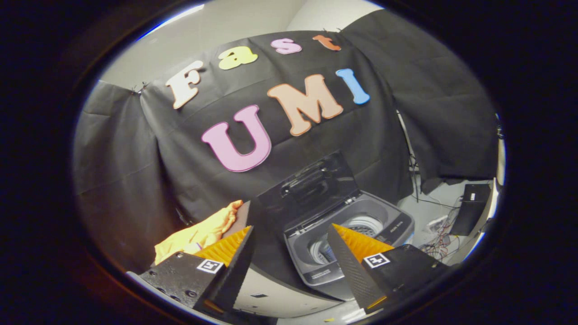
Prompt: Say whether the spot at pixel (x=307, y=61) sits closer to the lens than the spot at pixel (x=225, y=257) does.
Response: No.

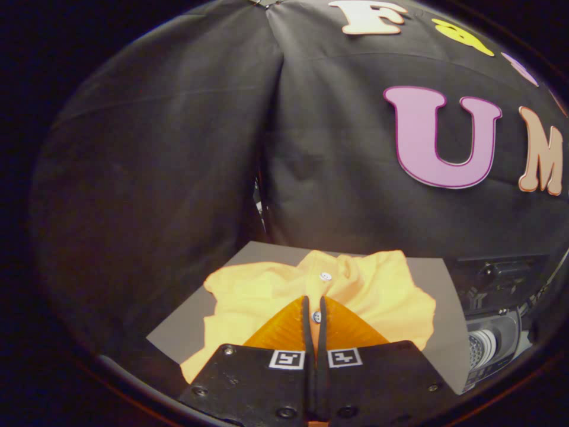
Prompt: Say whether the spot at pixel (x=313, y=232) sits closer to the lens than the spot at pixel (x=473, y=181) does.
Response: No.

